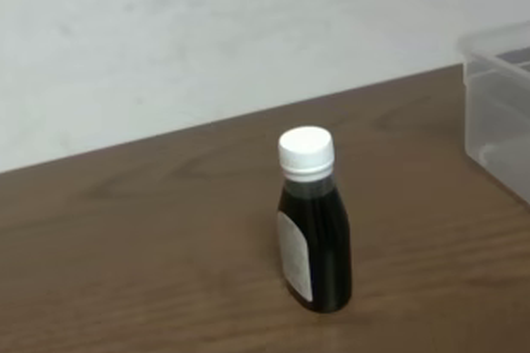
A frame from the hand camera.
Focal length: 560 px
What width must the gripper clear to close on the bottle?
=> approx. 3.9 cm
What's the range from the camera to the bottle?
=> approx. 31.3 cm
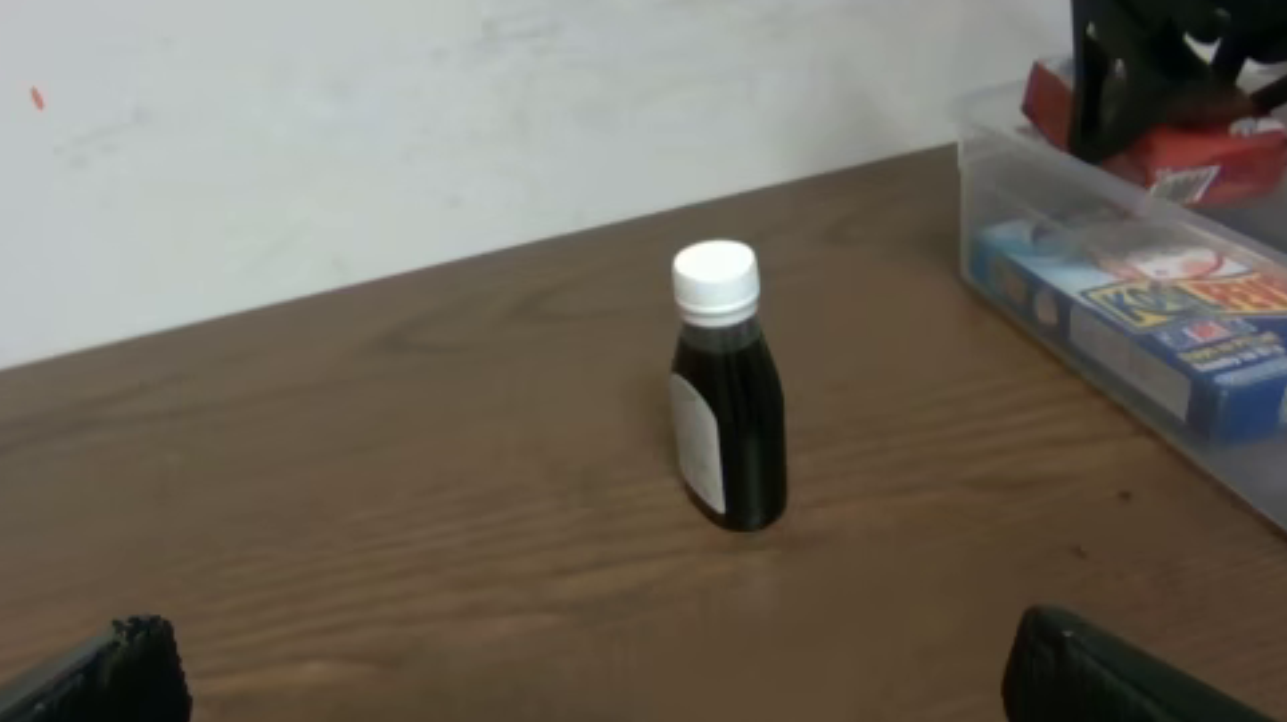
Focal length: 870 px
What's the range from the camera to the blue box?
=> approx. 30.2 cm
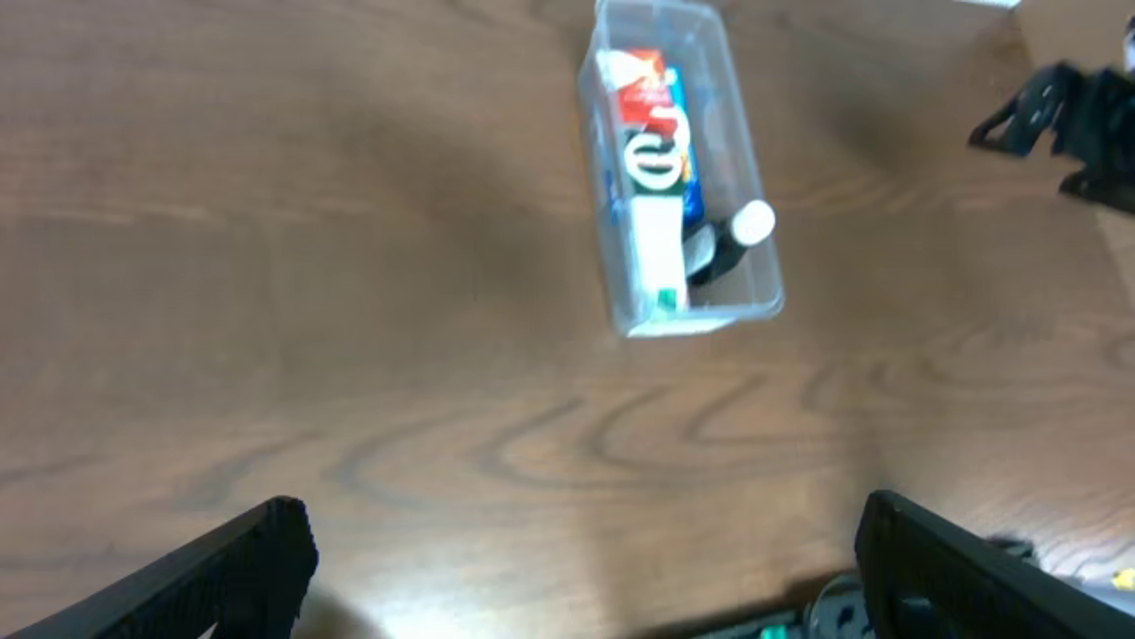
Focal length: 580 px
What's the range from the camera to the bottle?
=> approx. 51.3 cm
